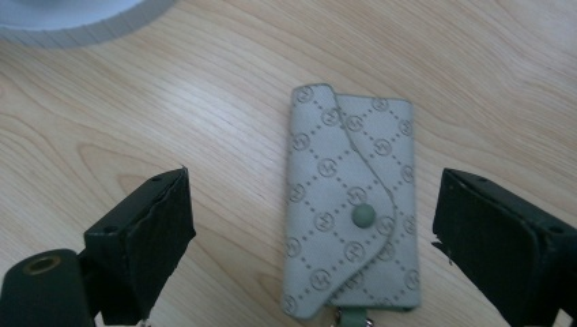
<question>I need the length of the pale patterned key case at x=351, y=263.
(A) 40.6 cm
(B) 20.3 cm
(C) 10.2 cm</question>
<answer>(C)</answer>
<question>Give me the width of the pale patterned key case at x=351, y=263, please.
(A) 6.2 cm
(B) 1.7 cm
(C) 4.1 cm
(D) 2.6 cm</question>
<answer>(A)</answer>
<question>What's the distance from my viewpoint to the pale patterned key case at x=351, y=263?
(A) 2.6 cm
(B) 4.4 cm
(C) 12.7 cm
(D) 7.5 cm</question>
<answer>(C)</answer>
